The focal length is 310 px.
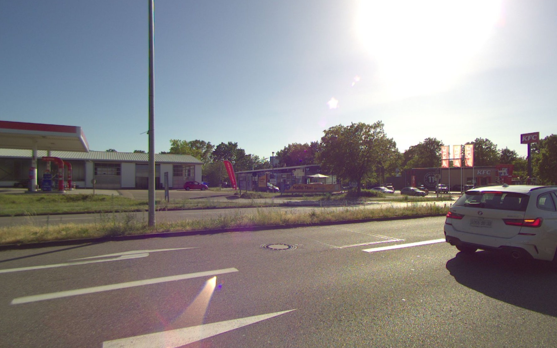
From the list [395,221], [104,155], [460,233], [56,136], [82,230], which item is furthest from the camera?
[104,155]

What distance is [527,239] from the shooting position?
4.91 metres

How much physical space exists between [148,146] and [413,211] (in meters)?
10.8

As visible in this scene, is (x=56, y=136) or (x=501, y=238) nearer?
(x=501, y=238)

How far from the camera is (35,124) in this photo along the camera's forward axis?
27376mm

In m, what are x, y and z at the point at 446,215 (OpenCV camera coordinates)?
(3.35, 0.79, 6.06)

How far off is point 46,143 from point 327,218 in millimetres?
39569

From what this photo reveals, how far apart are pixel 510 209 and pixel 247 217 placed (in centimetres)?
664

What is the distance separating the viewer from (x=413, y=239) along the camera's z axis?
7686 mm

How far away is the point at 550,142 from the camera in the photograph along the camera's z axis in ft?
196

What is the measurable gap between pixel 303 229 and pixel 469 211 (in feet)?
15.5

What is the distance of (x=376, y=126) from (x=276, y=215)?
28863 millimetres

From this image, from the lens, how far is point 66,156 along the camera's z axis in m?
47.6

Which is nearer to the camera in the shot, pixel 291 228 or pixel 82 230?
pixel 82 230

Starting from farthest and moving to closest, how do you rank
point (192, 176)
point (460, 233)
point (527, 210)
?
point (192, 176) → point (460, 233) → point (527, 210)

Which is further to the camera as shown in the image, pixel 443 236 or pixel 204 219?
pixel 204 219

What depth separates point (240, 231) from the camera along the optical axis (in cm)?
880

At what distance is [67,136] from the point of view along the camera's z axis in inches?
1221

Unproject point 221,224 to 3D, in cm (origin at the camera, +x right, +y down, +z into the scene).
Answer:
(-165, 141, 904)

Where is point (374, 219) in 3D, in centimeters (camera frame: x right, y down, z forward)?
(357, 164, 1135)

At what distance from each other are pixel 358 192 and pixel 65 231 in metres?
31.4

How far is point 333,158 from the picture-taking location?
1273 inches

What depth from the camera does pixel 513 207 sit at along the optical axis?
200 inches
